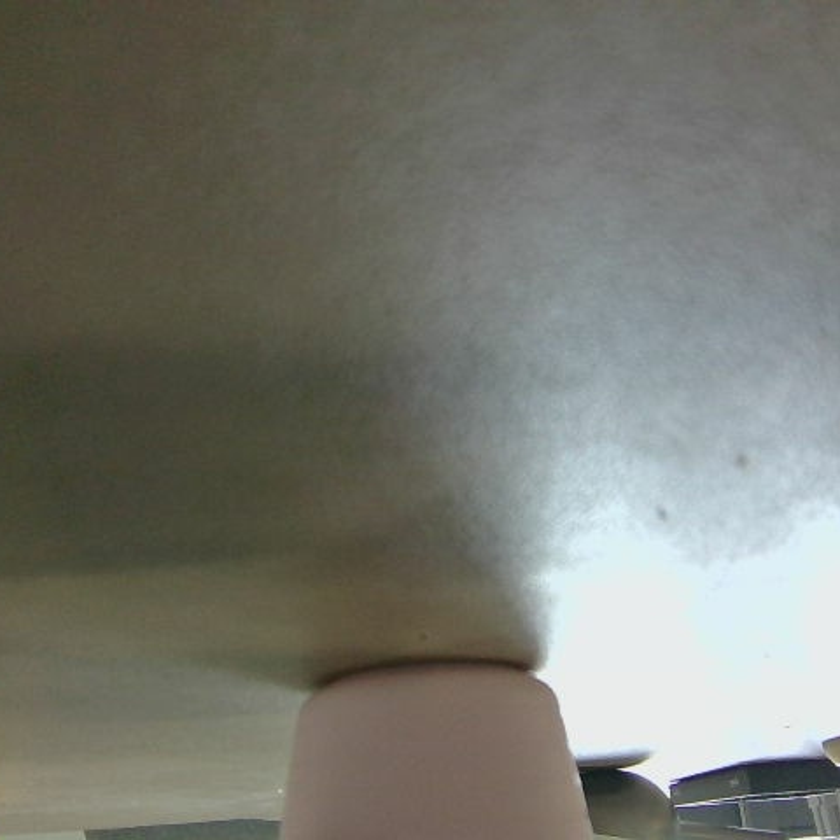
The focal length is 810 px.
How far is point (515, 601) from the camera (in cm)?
12.3
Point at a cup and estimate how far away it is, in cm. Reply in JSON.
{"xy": [427, 755], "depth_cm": 14.6}
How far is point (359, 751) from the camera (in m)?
0.15
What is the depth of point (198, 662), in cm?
14.5
